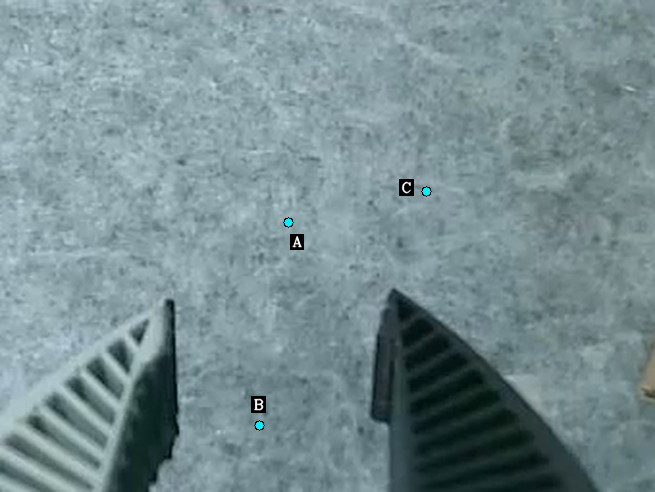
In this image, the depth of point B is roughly 6.2 inches.
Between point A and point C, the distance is 1.1 inches.
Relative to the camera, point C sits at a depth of 6.5 inches.
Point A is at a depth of 6.3 inches.
